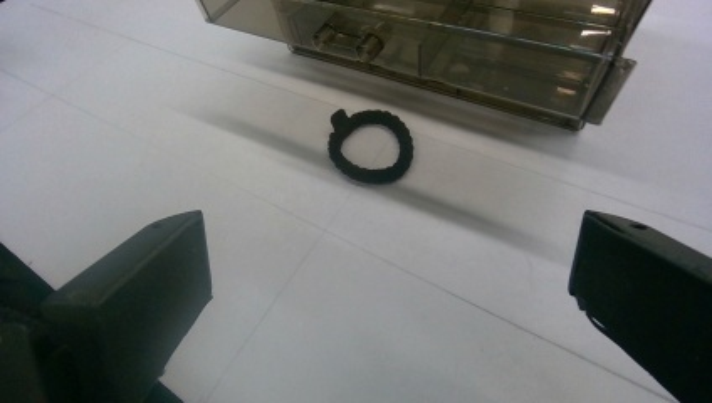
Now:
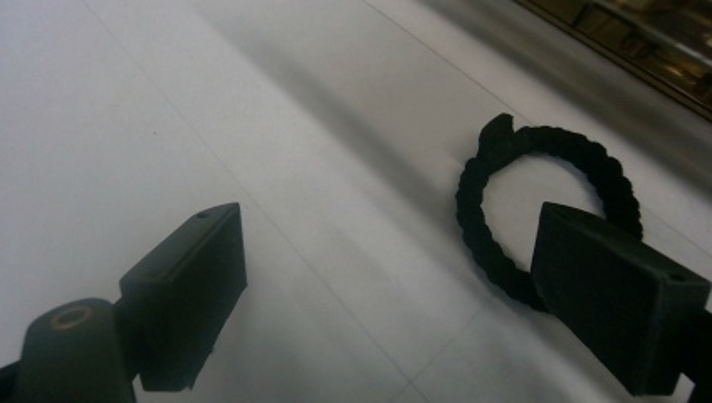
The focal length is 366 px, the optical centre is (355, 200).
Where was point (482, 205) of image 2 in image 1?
[343, 152]
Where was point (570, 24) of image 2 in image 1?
[369, 69]
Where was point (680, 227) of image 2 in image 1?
[433, 136]
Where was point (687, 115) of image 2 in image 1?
[429, 92]
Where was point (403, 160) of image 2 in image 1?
[302, 145]
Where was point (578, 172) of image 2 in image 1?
[383, 126]
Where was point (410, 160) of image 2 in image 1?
[305, 144]
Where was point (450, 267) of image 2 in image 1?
[333, 181]
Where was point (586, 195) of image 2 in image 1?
[389, 135]
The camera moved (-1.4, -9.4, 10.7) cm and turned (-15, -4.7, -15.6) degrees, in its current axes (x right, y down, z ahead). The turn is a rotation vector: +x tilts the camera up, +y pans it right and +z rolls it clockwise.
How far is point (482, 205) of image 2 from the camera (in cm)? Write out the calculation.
Same point in image 1: (343, 152)
Lens distortion: small
Without the rotation = (343, 152) rotated by (15, 4.7, 15.6) degrees = (401, 52)
Shift in y = 52 − 205 = -153 px
Pixels from centre = 52 − 200 = -148 px
Depth = (focal length × move down − pixels from centre × move ahead) / shift = (366 × (-9.4) − (-148) × 10.7) / (-153) = (-3440.4 − (-1583.6)) / (-153) = -1856.8 / (-153) = 12.1 cm
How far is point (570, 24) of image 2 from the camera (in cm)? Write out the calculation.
Same point in image 1: (369, 69)
Lens distortion: small
Without the rotation = (369, 69) rotated by (15, 4.7, 15.6) degrees = (458, -39)
Shift in x = 458 − 570 = -112 px
Pixels from centre = 458 − 355 = 103 px
Depth = (focal length × move right − pixels from centre × move ahead) / shift = (366 × (-1.4) − 103 × 10.7) / (-112) = (-512.4 − 1102.1) / (-112) = -1614.5 / (-112) = 14.4 cm
